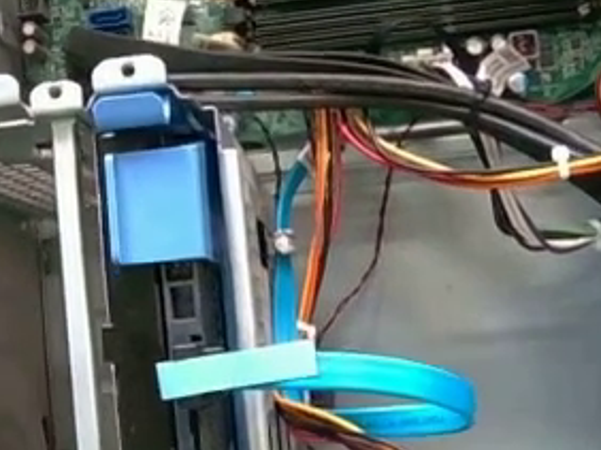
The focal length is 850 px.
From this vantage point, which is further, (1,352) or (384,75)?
(1,352)

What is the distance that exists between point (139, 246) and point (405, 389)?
2.69 inches

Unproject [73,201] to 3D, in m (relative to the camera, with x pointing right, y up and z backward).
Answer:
(-0.054, 0.005, -0.199)

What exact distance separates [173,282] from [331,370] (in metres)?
0.044

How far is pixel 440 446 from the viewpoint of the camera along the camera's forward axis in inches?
13.29

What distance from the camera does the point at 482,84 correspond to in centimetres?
27.1

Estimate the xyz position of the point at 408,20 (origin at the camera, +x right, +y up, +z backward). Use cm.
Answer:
(4.2, 8.0, -33.5)

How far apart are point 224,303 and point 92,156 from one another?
0.159 feet

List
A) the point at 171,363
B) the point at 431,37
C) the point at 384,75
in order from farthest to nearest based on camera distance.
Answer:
the point at 431,37 → the point at 384,75 → the point at 171,363

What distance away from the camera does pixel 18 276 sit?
0.326m

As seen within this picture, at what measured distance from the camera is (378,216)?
0.350m

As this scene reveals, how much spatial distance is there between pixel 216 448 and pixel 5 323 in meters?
0.143

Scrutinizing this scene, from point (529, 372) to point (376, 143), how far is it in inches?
5.08

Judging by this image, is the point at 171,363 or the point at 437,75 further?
the point at 437,75

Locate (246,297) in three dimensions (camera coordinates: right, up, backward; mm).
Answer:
(-13, -18, -203)

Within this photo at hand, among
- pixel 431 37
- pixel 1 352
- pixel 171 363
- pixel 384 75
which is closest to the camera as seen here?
pixel 171 363

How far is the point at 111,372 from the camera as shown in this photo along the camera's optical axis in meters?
0.196

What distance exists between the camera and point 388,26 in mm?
334

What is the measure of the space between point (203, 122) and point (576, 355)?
0.663ft

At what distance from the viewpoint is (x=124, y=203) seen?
195 millimetres

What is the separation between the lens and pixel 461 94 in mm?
272

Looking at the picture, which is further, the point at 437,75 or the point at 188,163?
the point at 437,75

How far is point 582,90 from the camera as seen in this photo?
330 mm
